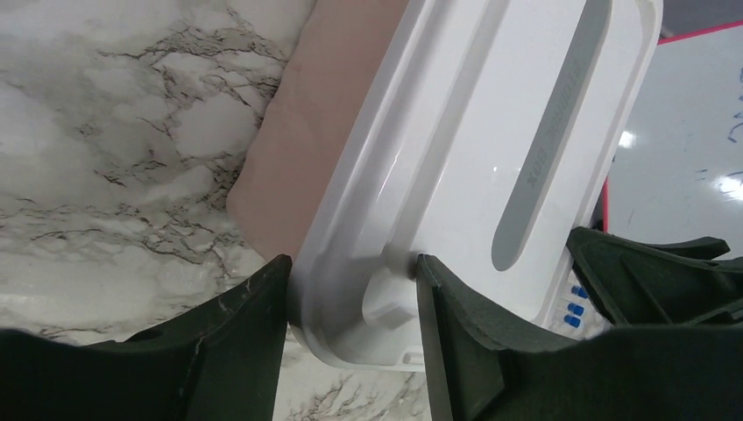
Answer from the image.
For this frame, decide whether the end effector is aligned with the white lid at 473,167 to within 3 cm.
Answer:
no
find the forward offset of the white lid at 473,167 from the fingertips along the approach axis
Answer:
about 4.1 cm
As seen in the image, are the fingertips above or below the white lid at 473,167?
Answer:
below
